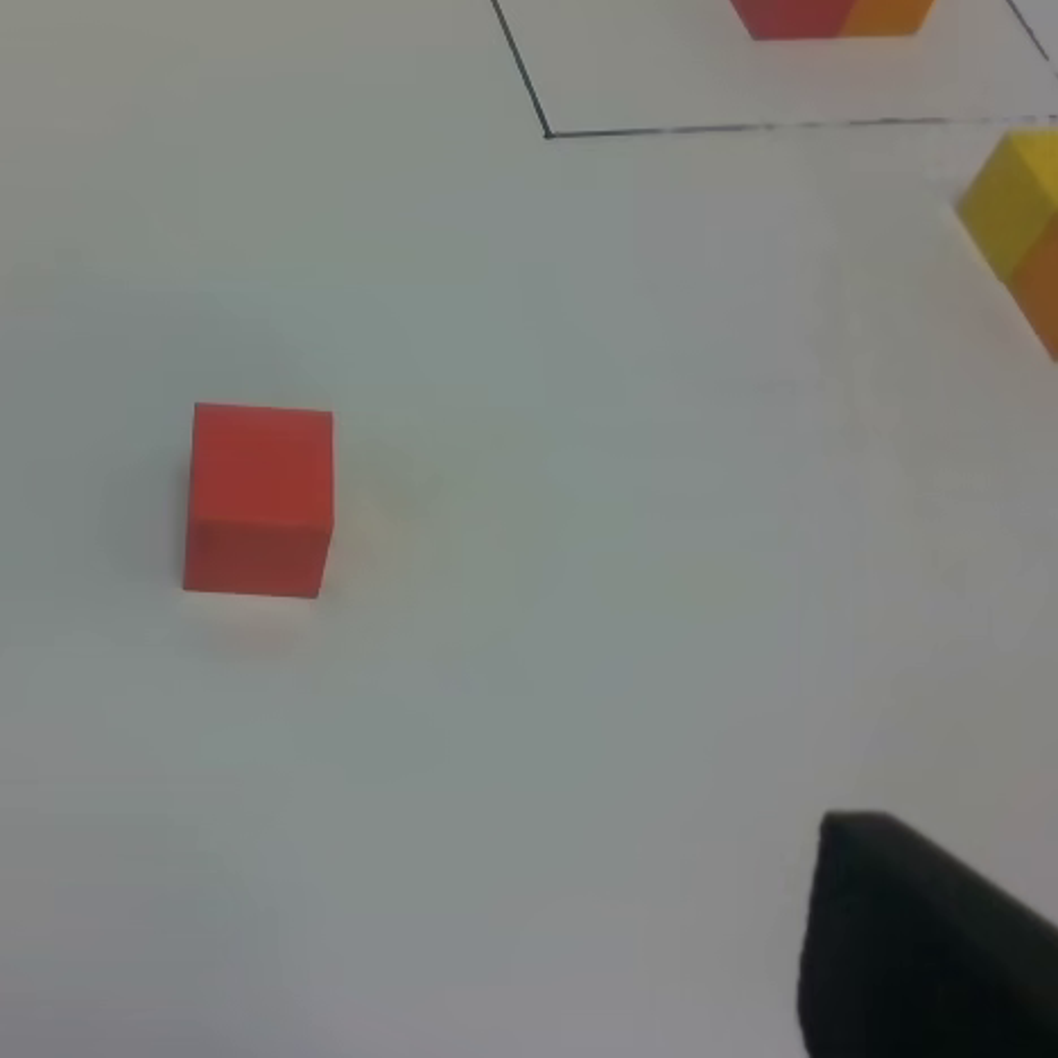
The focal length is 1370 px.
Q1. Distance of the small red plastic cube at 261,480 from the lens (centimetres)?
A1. 37.5 cm

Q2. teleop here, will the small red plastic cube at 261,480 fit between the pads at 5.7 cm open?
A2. Yes

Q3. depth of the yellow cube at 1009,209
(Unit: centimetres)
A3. 52.0 cm

